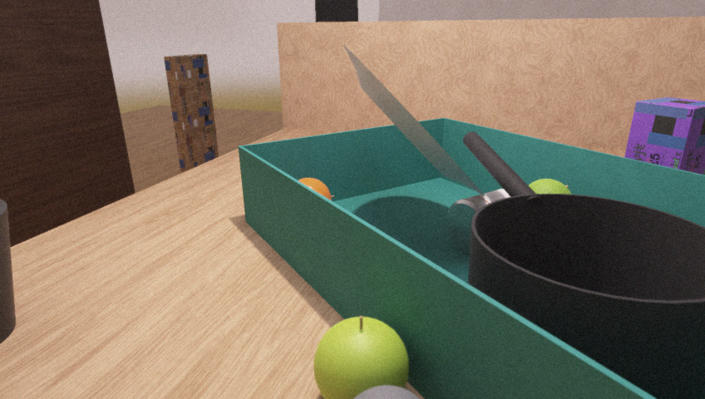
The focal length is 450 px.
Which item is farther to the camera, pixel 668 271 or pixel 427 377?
pixel 668 271

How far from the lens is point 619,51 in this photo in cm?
103.4

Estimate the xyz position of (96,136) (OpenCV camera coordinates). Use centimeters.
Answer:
(-112.7, -27.6, 198.9)

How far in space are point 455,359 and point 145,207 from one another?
0.620 meters

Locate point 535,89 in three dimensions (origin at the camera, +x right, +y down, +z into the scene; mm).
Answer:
(452, -272, 1117)

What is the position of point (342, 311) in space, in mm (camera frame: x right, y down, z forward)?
(-11, 115, 465)

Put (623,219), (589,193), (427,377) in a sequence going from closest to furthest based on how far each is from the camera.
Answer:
(427,377)
(623,219)
(589,193)

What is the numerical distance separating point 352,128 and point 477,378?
1.059m

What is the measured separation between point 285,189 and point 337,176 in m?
0.236

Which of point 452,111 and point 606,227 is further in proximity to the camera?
point 452,111

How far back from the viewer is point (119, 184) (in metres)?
2.139

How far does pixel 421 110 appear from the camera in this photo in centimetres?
122.6

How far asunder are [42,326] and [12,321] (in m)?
0.027

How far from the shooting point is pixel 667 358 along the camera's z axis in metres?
0.297

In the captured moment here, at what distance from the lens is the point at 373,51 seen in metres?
1.213

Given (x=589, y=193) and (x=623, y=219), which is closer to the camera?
(x=623, y=219)

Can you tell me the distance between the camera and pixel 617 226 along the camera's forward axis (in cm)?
45.1

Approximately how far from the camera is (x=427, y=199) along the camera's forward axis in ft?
2.548

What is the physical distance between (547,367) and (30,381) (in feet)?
1.344

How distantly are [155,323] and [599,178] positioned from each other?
0.579 metres

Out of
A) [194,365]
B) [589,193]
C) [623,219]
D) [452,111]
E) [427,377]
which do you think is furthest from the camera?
[452,111]

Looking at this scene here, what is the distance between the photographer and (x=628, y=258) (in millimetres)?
450

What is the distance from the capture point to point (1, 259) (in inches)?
16.42
